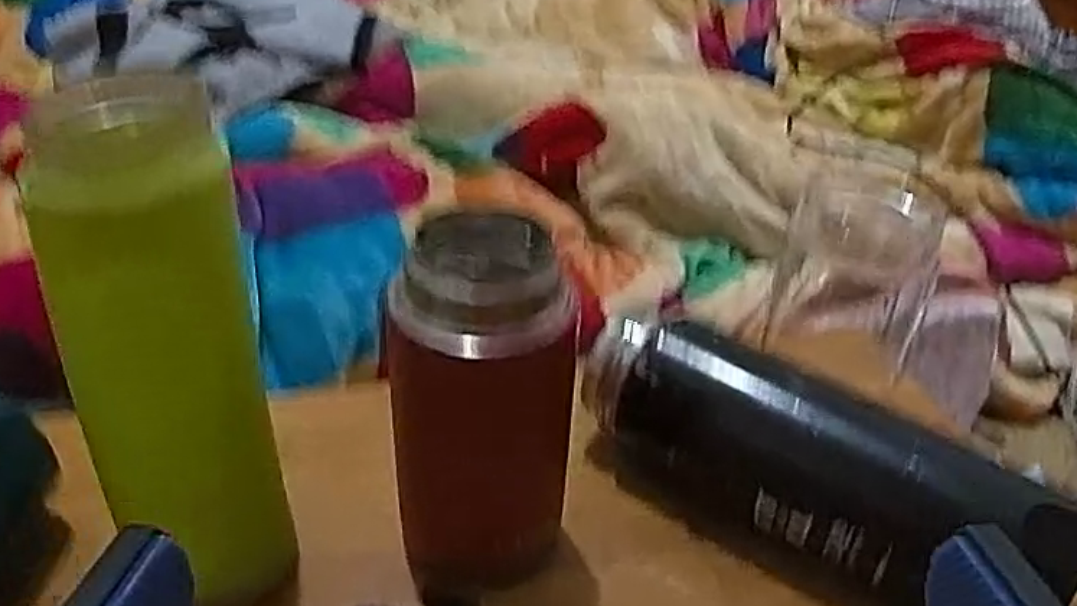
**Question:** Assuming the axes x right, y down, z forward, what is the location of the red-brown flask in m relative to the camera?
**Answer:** (-0.024, 0.041, 0.268)

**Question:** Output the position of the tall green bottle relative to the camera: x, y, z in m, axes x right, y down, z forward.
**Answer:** (-0.111, 0.017, 0.226)

